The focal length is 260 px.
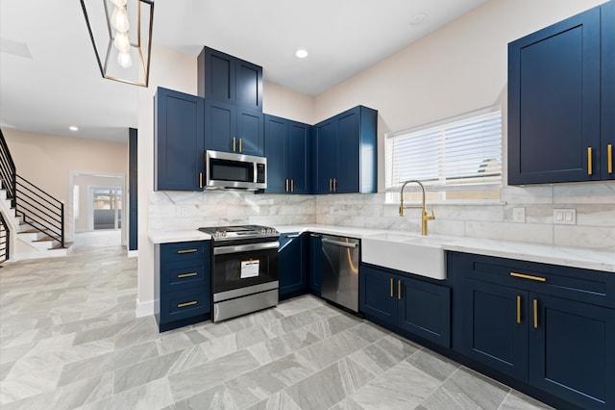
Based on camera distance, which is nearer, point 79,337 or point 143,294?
point 79,337

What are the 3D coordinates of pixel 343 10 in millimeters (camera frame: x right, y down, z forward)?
(341, -1841, 2461)

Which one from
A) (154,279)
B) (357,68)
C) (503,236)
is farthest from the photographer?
(357,68)

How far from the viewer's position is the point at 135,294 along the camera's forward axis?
11.8ft

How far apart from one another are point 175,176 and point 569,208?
11.4 feet

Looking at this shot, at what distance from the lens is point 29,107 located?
507 cm

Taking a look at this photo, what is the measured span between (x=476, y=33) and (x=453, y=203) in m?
1.60

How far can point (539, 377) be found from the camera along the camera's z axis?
1.57 meters

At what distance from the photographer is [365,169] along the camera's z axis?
3264 mm

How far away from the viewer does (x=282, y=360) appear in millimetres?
2057

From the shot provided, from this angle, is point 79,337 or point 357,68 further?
point 357,68

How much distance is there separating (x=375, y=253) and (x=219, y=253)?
5.11 ft

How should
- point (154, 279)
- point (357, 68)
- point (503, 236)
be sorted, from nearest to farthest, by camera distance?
1. point (503, 236)
2. point (154, 279)
3. point (357, 68)

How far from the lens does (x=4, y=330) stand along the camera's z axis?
8.23 ft

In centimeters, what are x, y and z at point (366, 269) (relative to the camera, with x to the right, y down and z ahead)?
(60, 66, 265)

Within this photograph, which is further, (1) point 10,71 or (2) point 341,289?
(1) point 10,71

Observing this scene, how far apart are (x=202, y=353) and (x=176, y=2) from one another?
3101mm

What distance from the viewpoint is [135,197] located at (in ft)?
20.4

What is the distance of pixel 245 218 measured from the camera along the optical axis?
3602 mm

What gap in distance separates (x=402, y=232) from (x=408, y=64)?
1944 mm

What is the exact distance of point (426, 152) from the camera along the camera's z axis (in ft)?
9.61

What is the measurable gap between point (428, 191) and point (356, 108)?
4.34 ft

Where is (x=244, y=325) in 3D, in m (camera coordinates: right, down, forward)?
(-0.64, 1.22, 2.63)
